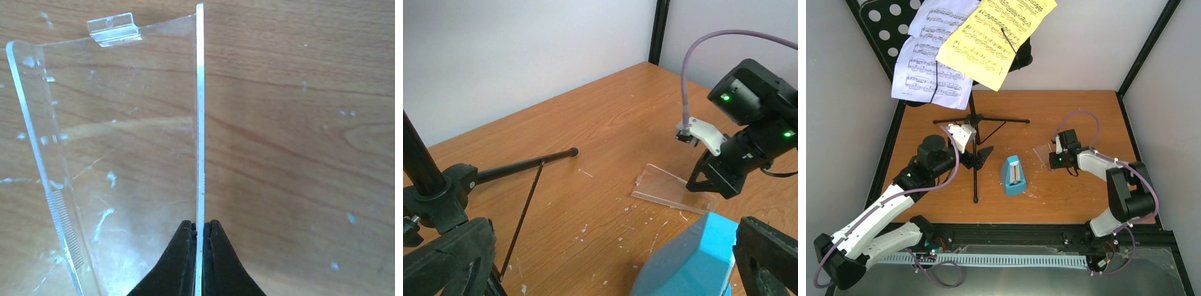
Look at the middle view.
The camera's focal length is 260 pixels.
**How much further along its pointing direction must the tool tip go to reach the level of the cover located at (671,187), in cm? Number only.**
33

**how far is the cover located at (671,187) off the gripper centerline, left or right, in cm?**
right by 11

